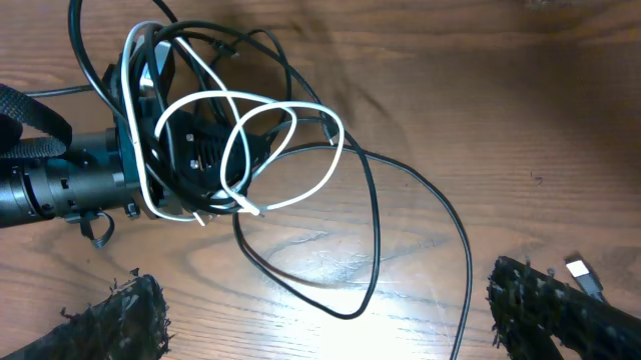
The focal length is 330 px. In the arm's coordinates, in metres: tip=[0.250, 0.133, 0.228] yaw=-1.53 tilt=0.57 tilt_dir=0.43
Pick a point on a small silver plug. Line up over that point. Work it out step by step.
Small silver plug: pixel (579, 268)
Going straight down, the gripper lands at: (373, 235)
Error right in the picture ≈ 0.178 m
Error up in the picture ≈ -0.023 m
Picture right, in the arm's axes = (cos(yaw), sin(yaw)) = (cos(-1.53), sin(-1.53)) = (0.041, -0.999)
Picture up, in the arm's axes = (-sin(yaw), cos(yaw)) = (0.999, 0.041)
Move = error right × picture right + error up × picture up = 0.178 × (0.041, -0.999) + (-0.023) × (0.999, 0.041) = (-0.016, -0.179) m
New position = tip + move = (0.250, 0.133) + (-0.016, -0.179) = (0.234, -0.046) m
Distance to move = √((-0.016)² + (-0.179)²) = 0.180 m
Lined up before the move (within 0.02 m)? 0.180 ≥ 0.02, so no
